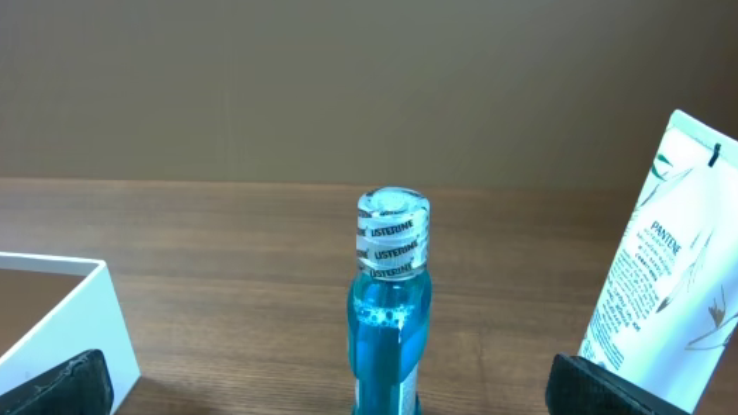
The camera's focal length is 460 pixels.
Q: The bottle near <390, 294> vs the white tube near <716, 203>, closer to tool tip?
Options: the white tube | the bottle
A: the bottle
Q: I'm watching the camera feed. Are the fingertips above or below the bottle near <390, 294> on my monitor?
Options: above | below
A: below
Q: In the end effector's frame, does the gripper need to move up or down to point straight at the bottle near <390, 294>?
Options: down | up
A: down
